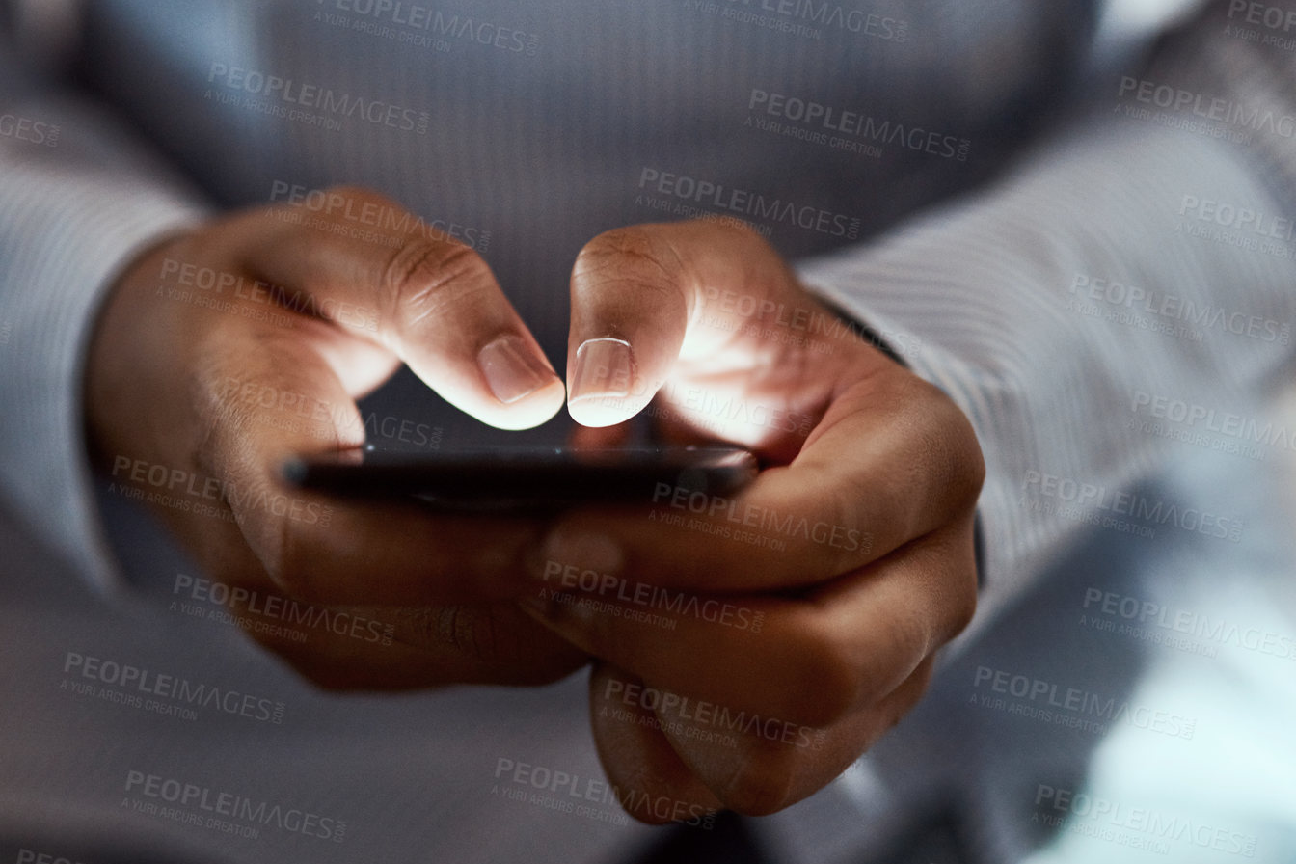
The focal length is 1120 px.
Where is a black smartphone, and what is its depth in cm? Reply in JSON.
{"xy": [525, 476], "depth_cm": 16.7}
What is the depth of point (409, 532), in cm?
19.6
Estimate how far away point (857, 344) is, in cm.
24.6
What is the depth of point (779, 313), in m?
0.25
